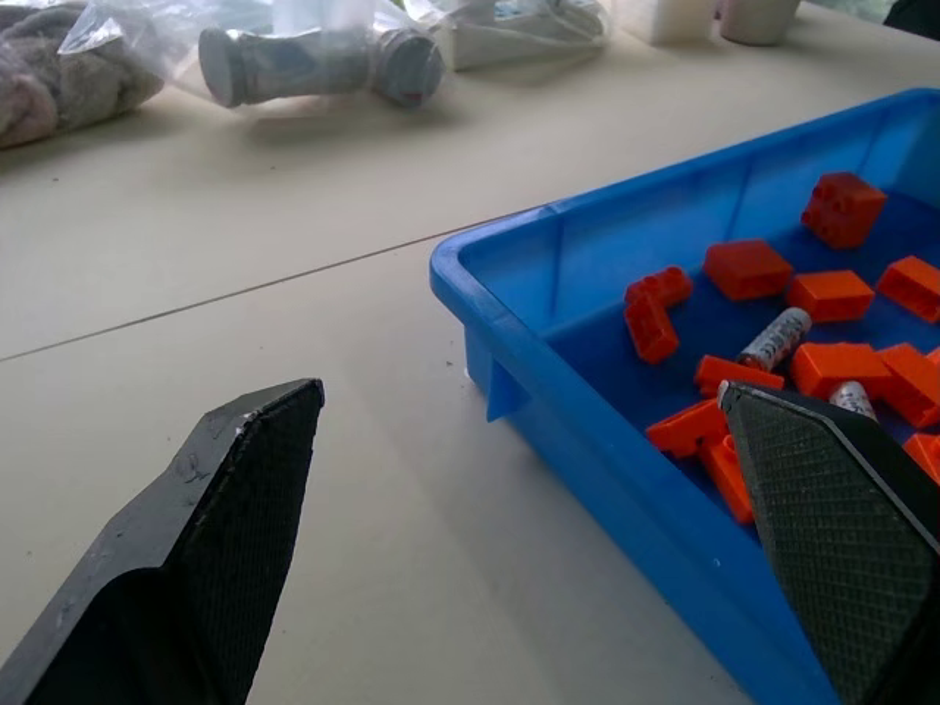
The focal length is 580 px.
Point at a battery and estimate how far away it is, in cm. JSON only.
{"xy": [785, 334], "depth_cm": 23.4}
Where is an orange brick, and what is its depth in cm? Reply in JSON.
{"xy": [830, 297], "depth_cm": 25.0}
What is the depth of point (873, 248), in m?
0.30
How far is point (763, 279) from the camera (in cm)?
26.3
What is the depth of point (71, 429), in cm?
20.5
